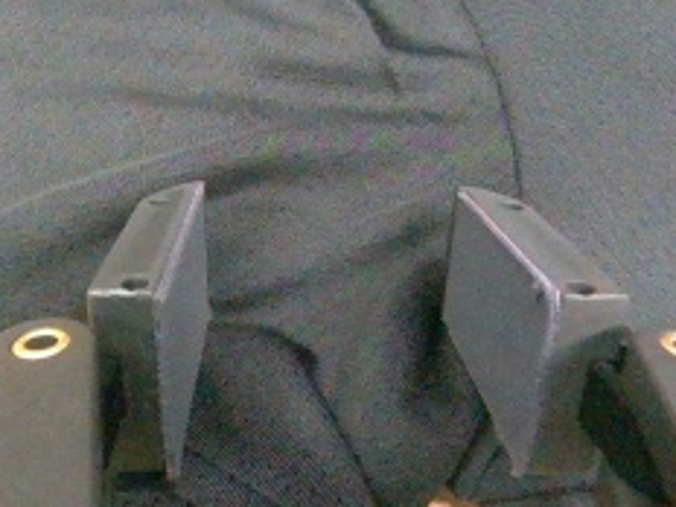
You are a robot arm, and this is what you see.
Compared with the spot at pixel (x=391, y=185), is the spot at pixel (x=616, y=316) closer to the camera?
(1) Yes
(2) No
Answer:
1
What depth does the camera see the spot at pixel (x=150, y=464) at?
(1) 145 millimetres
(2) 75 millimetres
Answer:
2
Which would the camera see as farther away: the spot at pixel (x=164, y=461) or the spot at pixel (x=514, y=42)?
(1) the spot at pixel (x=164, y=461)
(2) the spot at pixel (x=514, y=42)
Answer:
2
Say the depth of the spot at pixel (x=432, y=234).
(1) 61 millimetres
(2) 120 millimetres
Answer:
2
